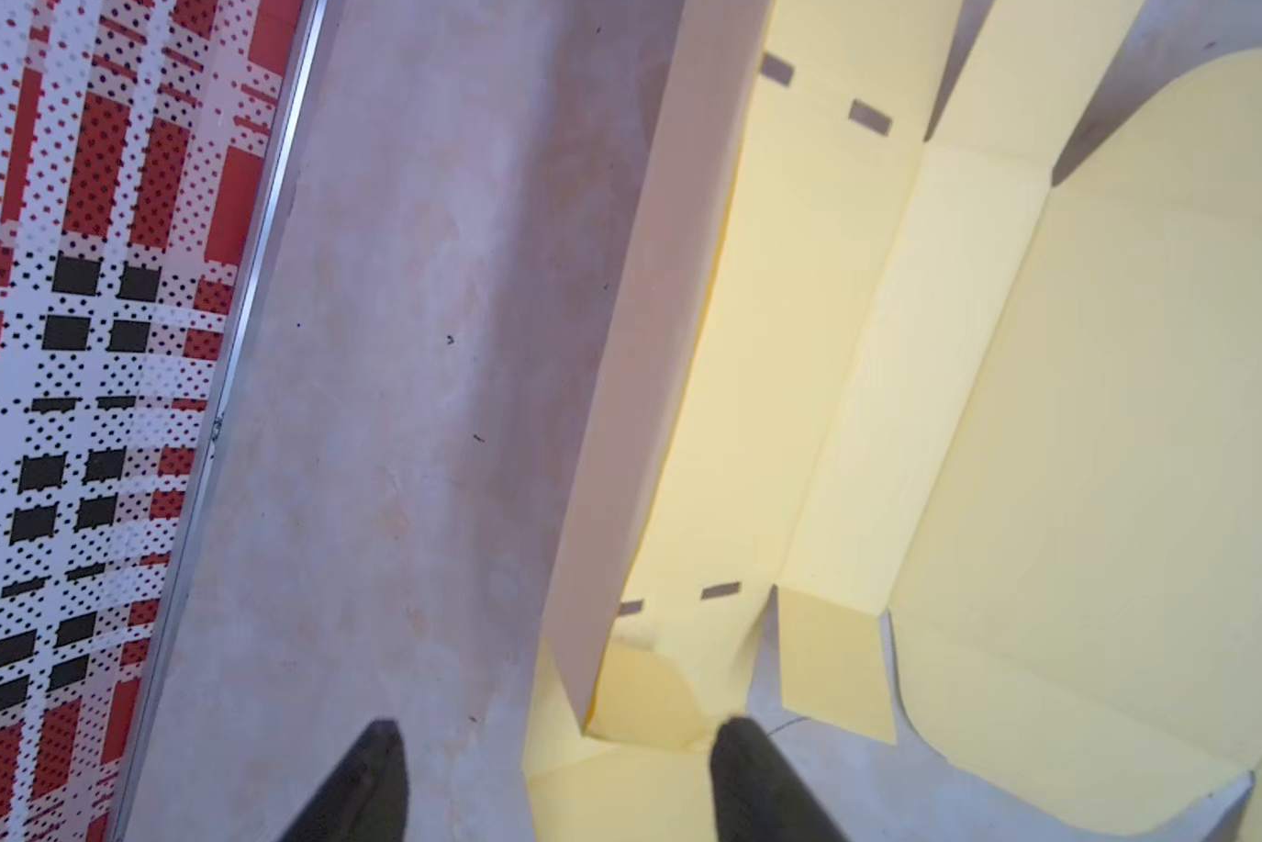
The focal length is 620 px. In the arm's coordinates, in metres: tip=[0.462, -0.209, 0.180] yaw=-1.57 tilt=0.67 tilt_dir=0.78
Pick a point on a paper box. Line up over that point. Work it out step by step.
Paper box: at (1096, 431)
Where the gripper would land: (735, 572)
Gap right in the picture ≈ 0.100 m
Gap up in the picture ≈ 0.043 m
Picture right, in the arm's axes = (cos(yaw), sin(yaw)) = (cos(-1.57), sin(-1.57)) = (0.001, -1.000)
Picture up, in the arm's axes = (-sin(yaw), cos(yaw)) = (1.000, 0.001)
Move = gap right × picture right + gap up × picture up = 0.100 × (0.001, -1.000) + 0.043 × (1.000, 0.001) = (0.043, -0.100) m
Goal = tip + move = (0.462, -0.209) + (0.043, -0.100) = (0.505, -0.309) m
Distance to move = √(0.043² + (-0.100)²) = 0.109 m
Already lined up (within 0.02 m)? 0.109 ≥ 0.02, so no
